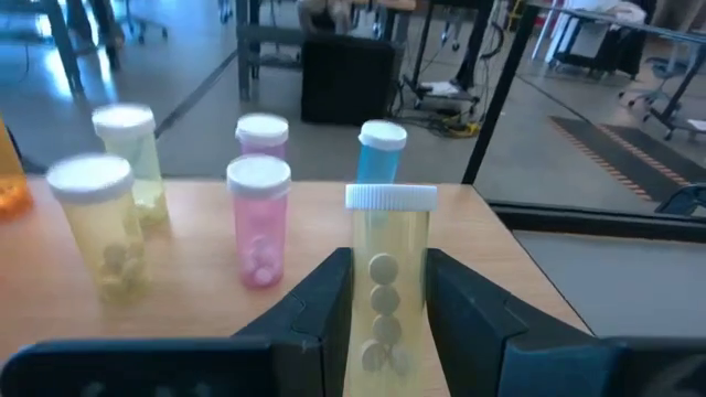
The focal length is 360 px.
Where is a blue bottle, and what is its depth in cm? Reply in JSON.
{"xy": [383, 136], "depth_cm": 20.5}
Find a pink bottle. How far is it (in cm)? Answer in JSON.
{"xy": [258, 172], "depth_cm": 15.2}
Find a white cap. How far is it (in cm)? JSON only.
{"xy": [89, 178], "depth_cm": 13.5}
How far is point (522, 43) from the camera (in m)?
0.235
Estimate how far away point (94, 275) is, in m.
0.157
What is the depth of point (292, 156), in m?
2.093
